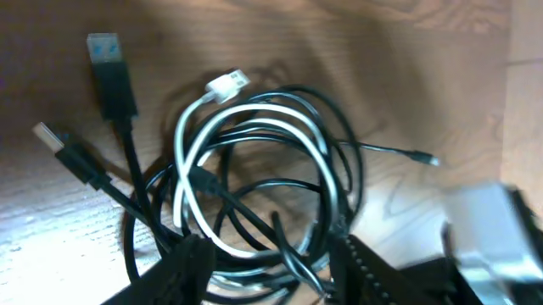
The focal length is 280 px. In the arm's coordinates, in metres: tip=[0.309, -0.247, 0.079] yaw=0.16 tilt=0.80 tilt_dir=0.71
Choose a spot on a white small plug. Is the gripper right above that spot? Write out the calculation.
White small plug: pixel (226, 85)
Spot straight below the gripper: (181, 205)
Gap right in the picture: about 0.033 m
Gap up in the picture: about 0.070 m
Picture right, in the arm's axes = (cos(yaw), sin(yaw)) = (cos(0.16), sin(0.16)) = (0.987, 0.159)
Picture up, in the arm's axes = (-sin(yaw), cos(yaw)) = (-0.159, 0.987)
Move = gap right * picture right + gap up * picture up = 0.033 * (0.987, 0.159) + 0.070 * (-0.159, 0.987) = (0.021, 0.074) m
New position = tip + move = (0.309, -0.247) + (0.021, 0.074) = (0.330, -0.173) m
Length of the move = sqrt(0.021^2 + 0.074^2) = 0.077 m
Lined up (within 0.02 m)? 0.077 >= 0.02, so no
